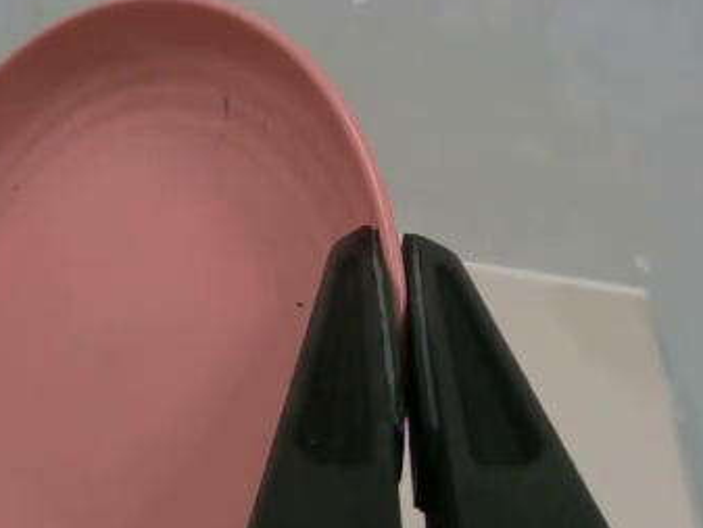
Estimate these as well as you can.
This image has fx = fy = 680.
Input: How far away from the viewer does the plate at [97, 316] sit in cm? Just the number.
Output: 17.3
Input: Length of the straight line joining the plate at [97, 316] and the point at [482, 253] in cm? Just the number.
Output: 54.5
Input: Estimate how far from the lens the point at [17, 170] is. In cm, please. Just the number.
Output: 18.8
Input: From the camera's viewpoint, is the point at [243, 53] closer in than the point at [482, 253]?
Output: Yes
